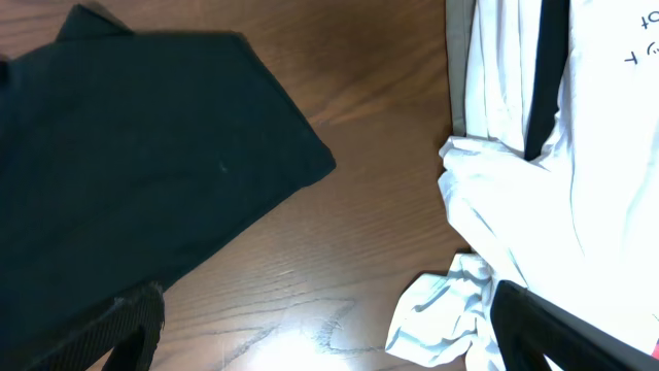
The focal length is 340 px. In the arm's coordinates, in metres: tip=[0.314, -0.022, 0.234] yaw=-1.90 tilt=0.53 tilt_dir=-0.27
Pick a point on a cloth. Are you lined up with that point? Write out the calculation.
Cloth: pixel (552, 214)
Where the gripper would land: (335, 242)
Error right in the image ≈ 0.187 m
Error up in the image ≈ 0.028 m
Image right, in the arm's axes = (cos(yaw), sin(yaw)) = (cos(-1.90), sin(-1.90)) = (-0.323, -0.946)
Image up, in the arm's axes = (-sin(yaw), cos(yaw)) = (0.946, -0.323)
Move = error right · image right + error up · image up = 0.187 · (-0.323, -0.946) + 0.028 · (0.946, -0.323) = (-0.034, -0.186) m
Goal = tip + move = (0.314, -0.022) + (-0.034, -0.186) = (0.280, -0.208) m
Length of the move = √((-0.034)² + (-0.186)²) = 0.189 m
Lined up (within 0.02 m)? 0.189 ≥ 0.02, so no
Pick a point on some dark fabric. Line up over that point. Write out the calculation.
Dark fabric: pixel (161, 143)
Where the gripper would land: (335, 242)
Error right in the image ≈ -0.184 m
Error up in the image ≈ 0.101 m
Image right, in the arm's axes = (cos(yaw), sin(yaw)) = (cos(-1.90), sin(-1.90)) = (-0.323, -0.946)
Image up, in the arm's axes = (-sin(yaw), cos(yaw)) = (0.946, -0.323)
Move = error right · image right + error up · image up = -0.184 · (-0.323, -0.946) + 0.101 · (0.946, -0.323) = (0.155, 0.141) m
Goal = tip + move = (0.314, -0.022) + (0.155, 0.141) = (0.469, 0.119) m
Length of the move = √(0.155² + 0.141²) = 0.210 m
Lined up already (within 0.02 m)? 0.210 ≥ 0.02, so no
